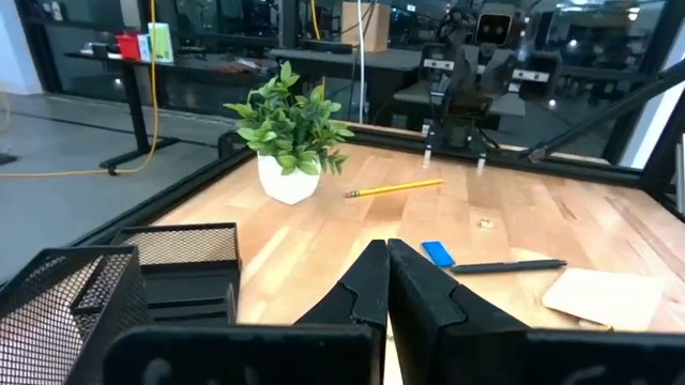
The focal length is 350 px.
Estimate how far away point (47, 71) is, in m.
4.030
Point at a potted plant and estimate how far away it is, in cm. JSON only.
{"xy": [289, 129], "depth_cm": 44.7}
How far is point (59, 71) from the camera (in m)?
4.069
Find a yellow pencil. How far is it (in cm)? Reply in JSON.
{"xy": [365, 191], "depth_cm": 54.4}
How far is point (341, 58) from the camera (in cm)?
108.3
